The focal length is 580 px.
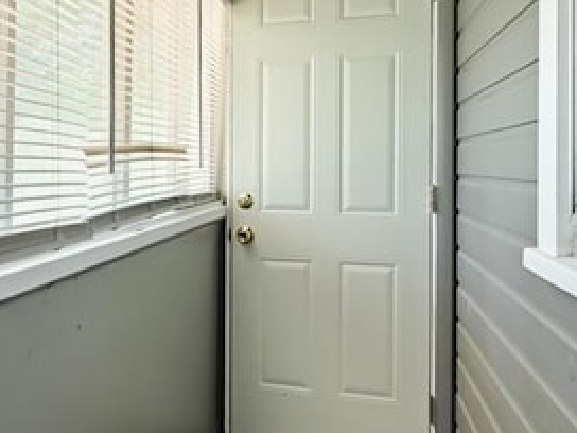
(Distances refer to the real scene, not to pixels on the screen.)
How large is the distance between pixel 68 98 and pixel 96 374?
631mm

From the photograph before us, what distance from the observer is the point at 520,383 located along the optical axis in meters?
1.66

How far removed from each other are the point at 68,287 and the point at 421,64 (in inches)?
73.0

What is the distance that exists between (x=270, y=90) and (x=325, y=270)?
2.68 feet

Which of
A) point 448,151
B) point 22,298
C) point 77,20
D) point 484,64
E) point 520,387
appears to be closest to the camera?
point 22,298

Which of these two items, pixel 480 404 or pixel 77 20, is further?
pixel 480 404

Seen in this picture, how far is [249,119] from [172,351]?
1.11 meters

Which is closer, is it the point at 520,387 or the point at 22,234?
the point at 22,234

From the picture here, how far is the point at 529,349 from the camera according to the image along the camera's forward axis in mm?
1583

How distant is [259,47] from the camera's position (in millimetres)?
2585

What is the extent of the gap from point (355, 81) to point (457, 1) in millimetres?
485

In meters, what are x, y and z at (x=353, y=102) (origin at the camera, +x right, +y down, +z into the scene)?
(0.25, -0.49, 2.56)

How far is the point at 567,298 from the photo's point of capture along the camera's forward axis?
4.33 ft

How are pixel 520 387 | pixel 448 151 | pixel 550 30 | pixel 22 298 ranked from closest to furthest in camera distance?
pixel 22 298, pixel 550 30, pixel 520 387, pixel 448 151

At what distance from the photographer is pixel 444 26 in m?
2.50

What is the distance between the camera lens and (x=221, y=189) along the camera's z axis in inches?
105

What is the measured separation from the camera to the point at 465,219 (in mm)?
2366

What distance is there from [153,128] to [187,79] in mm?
438

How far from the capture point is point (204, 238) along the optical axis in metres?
2.38

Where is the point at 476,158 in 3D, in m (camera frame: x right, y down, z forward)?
(0.59, -0.21, 2.16)

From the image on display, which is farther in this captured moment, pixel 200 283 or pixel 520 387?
pixel 200 283

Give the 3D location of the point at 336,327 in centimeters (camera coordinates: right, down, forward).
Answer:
(17, 46, 269)

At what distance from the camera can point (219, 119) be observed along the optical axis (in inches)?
102
